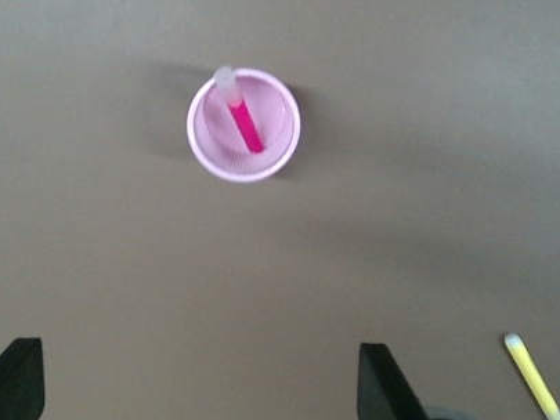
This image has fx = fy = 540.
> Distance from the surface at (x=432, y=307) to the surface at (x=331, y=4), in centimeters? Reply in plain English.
I get 32.4 cm.
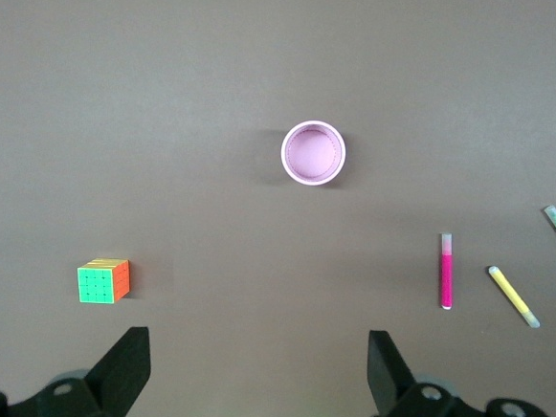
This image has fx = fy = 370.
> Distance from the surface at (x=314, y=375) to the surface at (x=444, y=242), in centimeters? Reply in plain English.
I get 33.2 cm.
